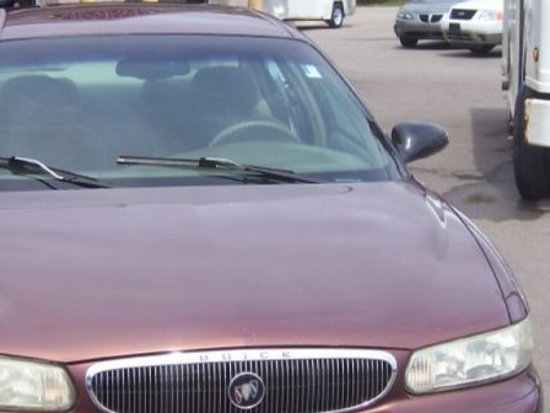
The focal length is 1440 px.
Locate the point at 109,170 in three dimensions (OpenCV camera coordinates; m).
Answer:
(-0.56, -0.12, 4.83)

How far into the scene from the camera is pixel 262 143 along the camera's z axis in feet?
16.7

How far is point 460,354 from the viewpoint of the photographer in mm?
3873

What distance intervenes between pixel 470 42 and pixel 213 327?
2259 centimetres

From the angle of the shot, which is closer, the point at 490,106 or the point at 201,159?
the point at 201,159

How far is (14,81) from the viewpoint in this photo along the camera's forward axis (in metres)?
5.15

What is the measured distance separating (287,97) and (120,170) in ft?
2.68

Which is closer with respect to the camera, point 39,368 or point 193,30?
point 39,368

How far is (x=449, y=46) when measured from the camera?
28.2 m

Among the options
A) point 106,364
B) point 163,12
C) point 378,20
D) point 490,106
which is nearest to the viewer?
point 106,364

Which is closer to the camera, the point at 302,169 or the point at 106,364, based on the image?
the point at 106,364

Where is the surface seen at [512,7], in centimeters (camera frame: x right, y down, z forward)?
(197, -165, 1220)

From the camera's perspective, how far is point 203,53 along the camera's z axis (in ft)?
17.6

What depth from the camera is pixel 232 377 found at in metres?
3.65

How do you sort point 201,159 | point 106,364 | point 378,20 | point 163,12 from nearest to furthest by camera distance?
point 106,364, point 201,159, point 163,12, point 378,20

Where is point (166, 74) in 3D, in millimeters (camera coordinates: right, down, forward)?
(-395, -480, 5246)

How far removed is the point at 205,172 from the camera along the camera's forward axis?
4.85 meters

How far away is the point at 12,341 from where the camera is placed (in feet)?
12.0

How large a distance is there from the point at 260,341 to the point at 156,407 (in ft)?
1.04

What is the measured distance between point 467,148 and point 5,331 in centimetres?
979

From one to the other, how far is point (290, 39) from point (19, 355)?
2.38m

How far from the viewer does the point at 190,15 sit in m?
5.82

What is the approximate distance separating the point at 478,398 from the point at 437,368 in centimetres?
14
